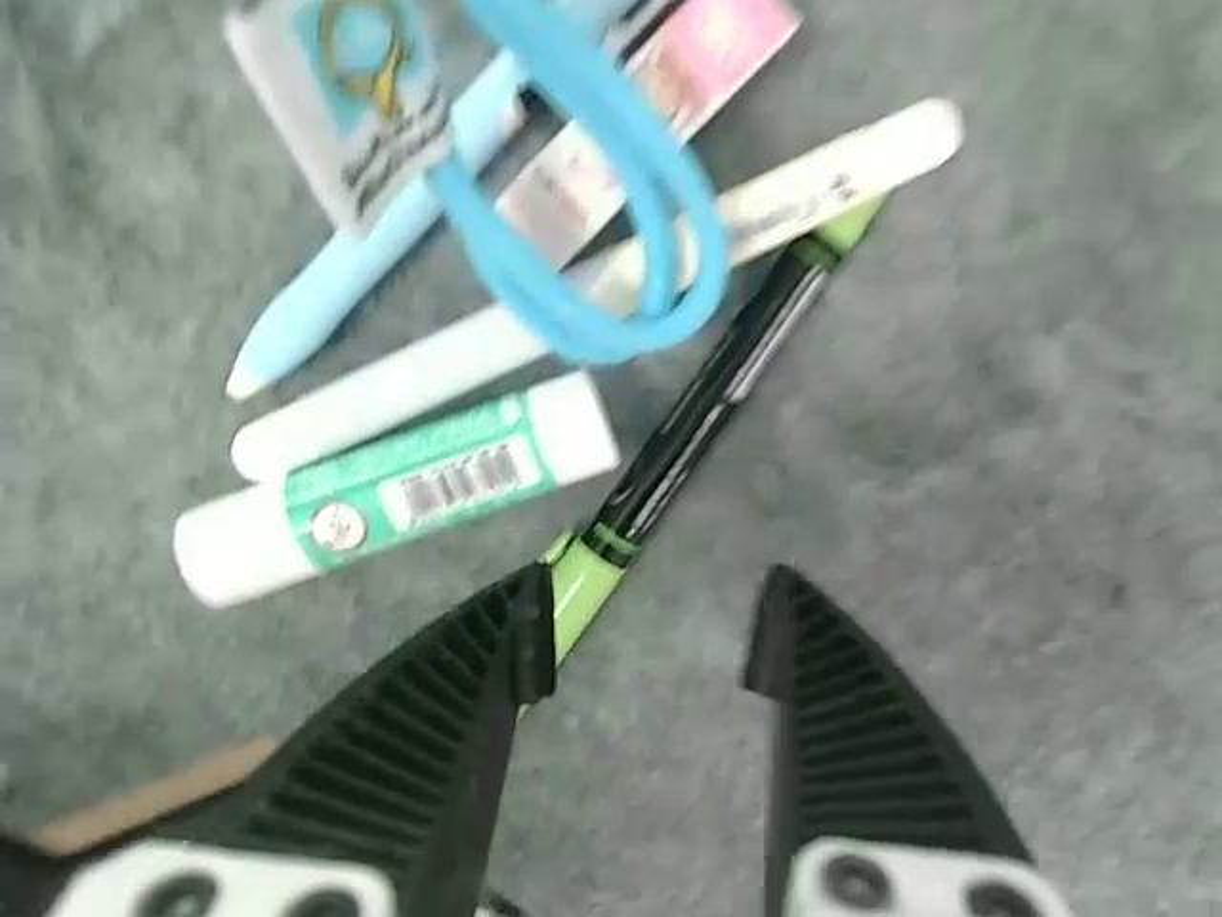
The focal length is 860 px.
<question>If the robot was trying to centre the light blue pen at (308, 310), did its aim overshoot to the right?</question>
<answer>yes</answer>
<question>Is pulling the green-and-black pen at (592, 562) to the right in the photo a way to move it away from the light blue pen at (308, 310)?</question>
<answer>yes</answer>
